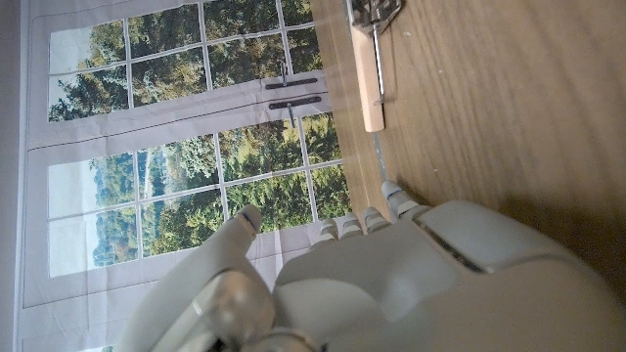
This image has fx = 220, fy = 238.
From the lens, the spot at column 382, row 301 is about 5.4 centimeters away.
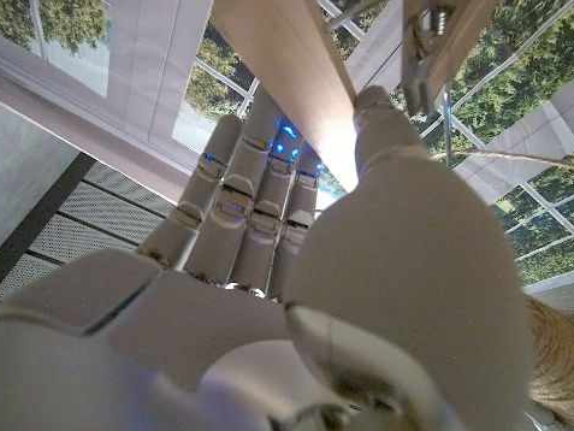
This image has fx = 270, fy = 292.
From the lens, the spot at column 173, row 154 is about 68.8 centimeters away.
